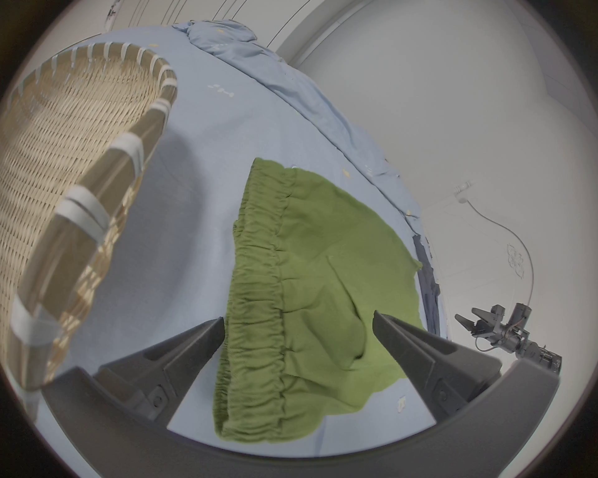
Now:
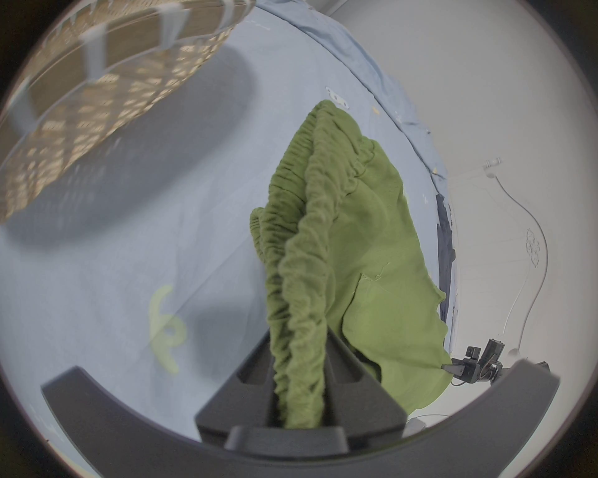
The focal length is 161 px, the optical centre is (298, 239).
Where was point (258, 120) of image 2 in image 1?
[208, 258]
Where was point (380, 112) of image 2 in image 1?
[350, 172]
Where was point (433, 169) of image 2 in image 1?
[406, 211]
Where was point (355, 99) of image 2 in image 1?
[324, 168]
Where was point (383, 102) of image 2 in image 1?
[353, 158]
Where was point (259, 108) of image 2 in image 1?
[209, 236]
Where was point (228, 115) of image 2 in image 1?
[172, 262]
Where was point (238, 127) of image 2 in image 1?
[185, 278]
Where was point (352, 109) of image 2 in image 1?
hidden
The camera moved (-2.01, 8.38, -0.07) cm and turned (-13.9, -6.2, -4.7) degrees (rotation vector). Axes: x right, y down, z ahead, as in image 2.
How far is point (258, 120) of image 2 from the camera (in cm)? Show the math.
Match in image 1: (208, 258)
Lens distortion: too large to triangulate
Depth ≈ 11.7 cm
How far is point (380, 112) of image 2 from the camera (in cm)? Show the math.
Match in image 1: (350, 172)
Lens distortion: too large to triangulate
Depth ≈ 34.2 cm
